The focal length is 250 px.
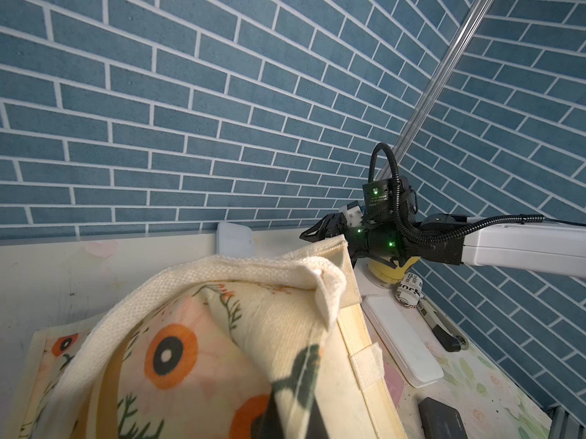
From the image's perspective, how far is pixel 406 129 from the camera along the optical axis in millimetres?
848

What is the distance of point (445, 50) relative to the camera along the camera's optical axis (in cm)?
74.4

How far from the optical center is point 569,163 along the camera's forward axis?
58.3 cm

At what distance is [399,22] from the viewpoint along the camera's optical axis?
611 mm

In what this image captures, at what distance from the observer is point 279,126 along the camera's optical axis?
595 millimetres

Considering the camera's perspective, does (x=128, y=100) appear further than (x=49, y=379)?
Yes

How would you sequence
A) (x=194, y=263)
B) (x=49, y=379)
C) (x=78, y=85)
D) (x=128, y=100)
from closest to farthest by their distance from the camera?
(x=194, y=263), (x=49, y=379), (x=78, y=85), (x=128, y=100)

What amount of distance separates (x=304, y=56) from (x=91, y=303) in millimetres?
579

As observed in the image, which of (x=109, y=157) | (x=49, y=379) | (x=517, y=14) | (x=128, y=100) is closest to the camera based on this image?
(x=49, y=379)

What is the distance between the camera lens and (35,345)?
0.308 meters

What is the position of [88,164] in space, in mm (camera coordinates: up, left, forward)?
(91, 362, 437)

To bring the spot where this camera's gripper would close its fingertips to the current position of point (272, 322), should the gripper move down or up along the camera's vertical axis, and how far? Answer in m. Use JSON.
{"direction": "up", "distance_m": 0.022}

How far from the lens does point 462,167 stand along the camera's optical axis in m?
0.745

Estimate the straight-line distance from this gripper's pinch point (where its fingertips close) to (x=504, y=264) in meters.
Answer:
0.367

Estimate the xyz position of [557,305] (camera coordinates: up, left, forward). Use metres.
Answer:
(-0.194, -0.639, 0.585)

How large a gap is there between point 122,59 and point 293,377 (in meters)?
0.494

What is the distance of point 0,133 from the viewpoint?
361 mm

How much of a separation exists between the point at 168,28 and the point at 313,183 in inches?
19.08

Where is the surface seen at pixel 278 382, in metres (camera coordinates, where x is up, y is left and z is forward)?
(-0.045, 0.004, 0.070)

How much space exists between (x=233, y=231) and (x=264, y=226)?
0.154m

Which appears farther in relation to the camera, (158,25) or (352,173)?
(352,173)

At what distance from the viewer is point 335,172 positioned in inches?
31.27

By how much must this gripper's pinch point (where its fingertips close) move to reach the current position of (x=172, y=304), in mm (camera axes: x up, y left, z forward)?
(15, 61, 31)

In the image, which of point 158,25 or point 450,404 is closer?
point 158,25

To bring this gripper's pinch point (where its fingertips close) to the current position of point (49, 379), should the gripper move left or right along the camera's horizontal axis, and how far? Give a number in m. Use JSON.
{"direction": "left", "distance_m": 0.298}

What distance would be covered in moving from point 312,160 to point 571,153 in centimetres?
60.1

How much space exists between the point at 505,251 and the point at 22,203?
74.7 centimetres
